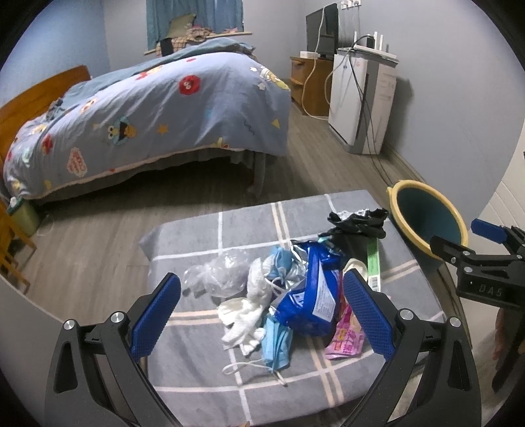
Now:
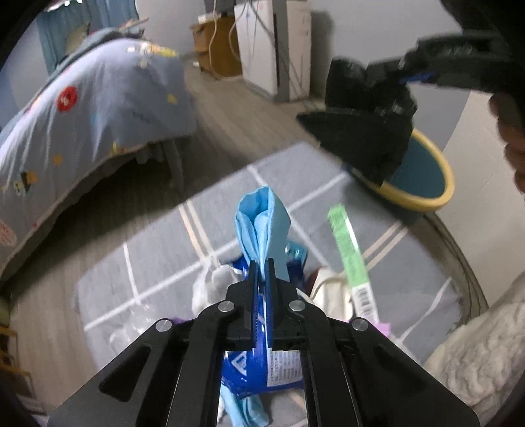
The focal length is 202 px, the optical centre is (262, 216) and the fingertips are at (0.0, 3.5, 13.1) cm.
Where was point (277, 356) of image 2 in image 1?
[322, 297]
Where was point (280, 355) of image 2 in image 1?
[324, 296]
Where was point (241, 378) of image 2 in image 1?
[296, 306]
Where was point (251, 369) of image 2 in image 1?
[307, 299]
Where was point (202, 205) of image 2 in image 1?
[288, 209]
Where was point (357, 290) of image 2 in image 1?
[371, 278]
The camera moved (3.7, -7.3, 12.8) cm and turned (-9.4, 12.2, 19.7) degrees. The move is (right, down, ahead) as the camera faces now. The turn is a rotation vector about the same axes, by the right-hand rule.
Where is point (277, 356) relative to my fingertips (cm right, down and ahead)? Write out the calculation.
Match in image 1: (322, 297)
Lens distortion: too large to triangulate
Depth by eye ≈ 13.3 cm
Right of the camera ≈ 1.1 cm
Down from the camera ≈ 11.2 cm
Offset = (right, down, depth) - fingertips = (1.1, 11.2, 13.3) - (0.0, 3.5, 13.1) = (1.1, 7.7, 0.2) cm
If I closed now, would that point be between the fingertips? no
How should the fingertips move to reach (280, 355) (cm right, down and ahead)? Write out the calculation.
Match in image 1: (324, 296)
Lens distortion: too large to triangulate
Depth by eye ≈ 13.5 cm
Right of the camera ≈ 1.4 cm
Down from the camera ≈ 11.2 cm
Offset = (right, down, depth) - fingertips = (1.4, 11.2, 13.5) - (0.0, 3.5, 13.1) = (1.4, 7.7, 0.4) cm
If I closed now, would that point be between the fingertips? no
